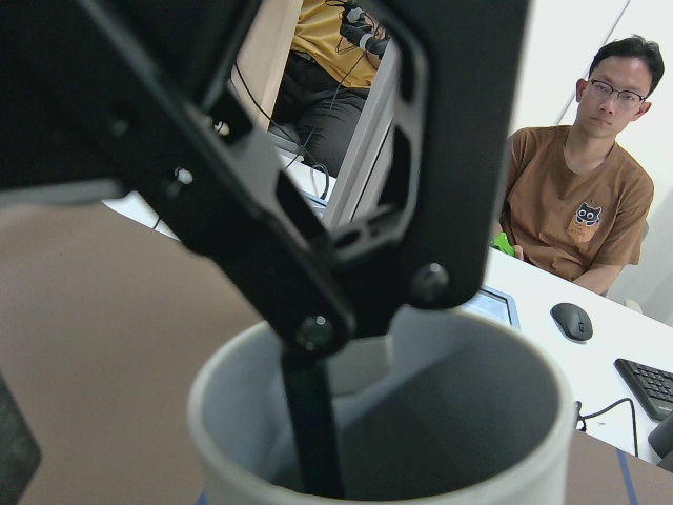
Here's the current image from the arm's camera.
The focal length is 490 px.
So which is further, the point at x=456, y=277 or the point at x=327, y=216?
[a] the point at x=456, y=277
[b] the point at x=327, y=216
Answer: b
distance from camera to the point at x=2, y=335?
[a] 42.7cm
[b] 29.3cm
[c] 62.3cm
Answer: a
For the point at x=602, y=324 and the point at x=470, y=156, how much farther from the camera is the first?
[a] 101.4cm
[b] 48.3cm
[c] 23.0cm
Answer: a
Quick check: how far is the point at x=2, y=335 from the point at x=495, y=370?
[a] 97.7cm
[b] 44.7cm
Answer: b
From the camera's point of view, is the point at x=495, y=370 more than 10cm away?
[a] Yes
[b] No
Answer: a
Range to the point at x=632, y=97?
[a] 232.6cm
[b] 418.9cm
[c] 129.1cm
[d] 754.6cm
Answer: c
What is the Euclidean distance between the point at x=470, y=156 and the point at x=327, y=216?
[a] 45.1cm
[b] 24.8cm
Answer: a
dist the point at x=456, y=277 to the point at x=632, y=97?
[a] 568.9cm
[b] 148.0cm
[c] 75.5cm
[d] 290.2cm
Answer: b
